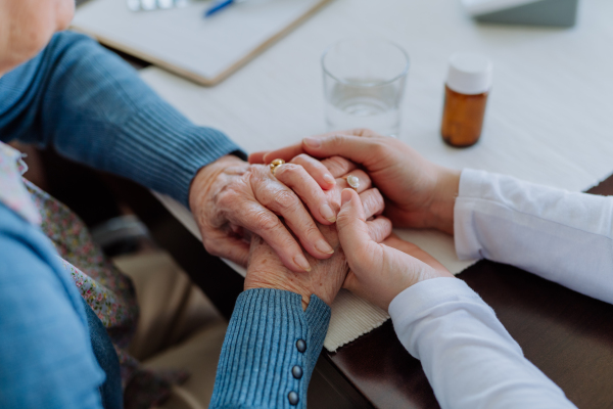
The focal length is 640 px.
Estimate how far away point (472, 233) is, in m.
0.509
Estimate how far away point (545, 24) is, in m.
0.699
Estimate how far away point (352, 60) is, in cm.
63.7
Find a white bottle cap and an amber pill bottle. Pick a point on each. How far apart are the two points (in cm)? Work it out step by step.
White bottle cap: at (469, 74), depth ~ 54.4 cm
Amber pill bottle: at (466, 98), depth ~ 56.1 cm
Offset in the image plane ~ 1.8 cm
Depth offset = 56.1 - 54.4 = 1.7 cm
Straight-line distance = sqrt(offset in the image plane**2 + depth offset**2) = sqrt(1.8**2 + 1.7**2) = 2.5 cm
